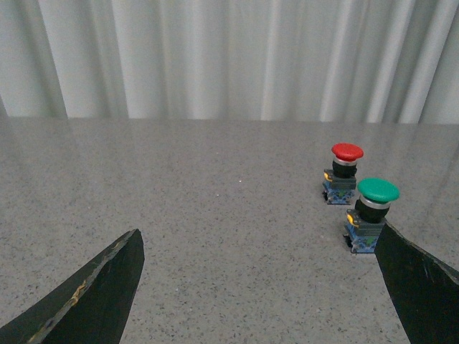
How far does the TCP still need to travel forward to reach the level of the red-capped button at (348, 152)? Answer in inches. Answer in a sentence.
The remaining forward travel before the fingers are even with the red-capped button at (348, 152) is 9.4 in.
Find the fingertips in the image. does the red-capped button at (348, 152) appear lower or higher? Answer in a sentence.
In the image, the red-capped button at (348, 152) appears higher than the fingertips.
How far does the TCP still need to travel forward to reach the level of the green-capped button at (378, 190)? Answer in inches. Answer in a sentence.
The remaining forward travel before the fingers are even with the green-capped button at (378, 190) is 5.9 in.
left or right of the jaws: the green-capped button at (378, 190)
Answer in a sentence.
In the photo, the green-capped button at (378, 190) is found to the right of the gripper.
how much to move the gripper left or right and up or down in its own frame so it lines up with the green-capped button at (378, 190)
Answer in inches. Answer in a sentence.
Aligning the claw with the green-capped button at (378, 190) in the end effector's frame takes 5.3 in right and 3.1 in down.
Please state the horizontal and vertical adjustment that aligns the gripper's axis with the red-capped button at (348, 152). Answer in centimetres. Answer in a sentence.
The alignment correction needed for the red-capped button at (348, 152) in the gripper frame is 13.6 cm right and 7.9 cm down.
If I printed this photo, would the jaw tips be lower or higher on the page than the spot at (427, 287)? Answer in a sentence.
The jaw tips are higher in the photo.
